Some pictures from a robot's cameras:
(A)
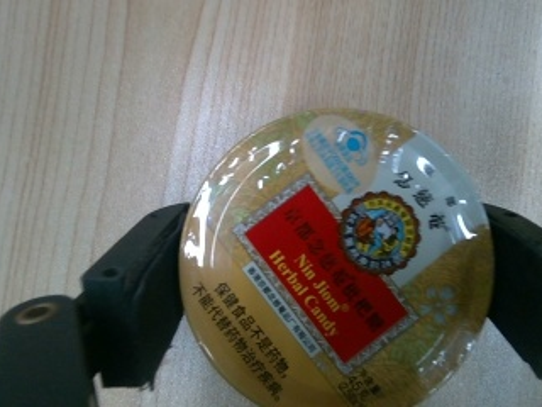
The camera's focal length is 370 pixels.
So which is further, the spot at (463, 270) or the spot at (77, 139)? The spot at (77, 139).
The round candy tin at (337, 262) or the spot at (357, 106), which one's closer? The round candy tin at (337, 262).
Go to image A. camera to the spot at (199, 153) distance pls 10.6 cm.
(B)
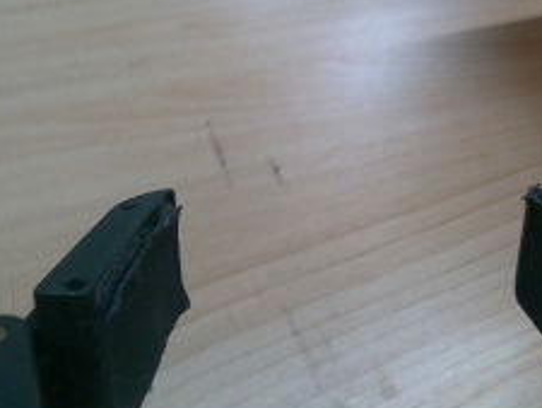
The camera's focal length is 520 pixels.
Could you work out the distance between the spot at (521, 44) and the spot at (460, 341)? 21.6 cm.
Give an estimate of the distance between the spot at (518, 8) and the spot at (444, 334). 26.2 cm.
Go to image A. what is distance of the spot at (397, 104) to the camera 10.4 cm.
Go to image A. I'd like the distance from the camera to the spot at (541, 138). 10.2 cm.
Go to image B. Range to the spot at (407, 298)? 19.4 cm.
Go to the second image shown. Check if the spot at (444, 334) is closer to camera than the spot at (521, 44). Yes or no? Yes.
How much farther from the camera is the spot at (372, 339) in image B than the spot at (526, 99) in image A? 8.1 cm.
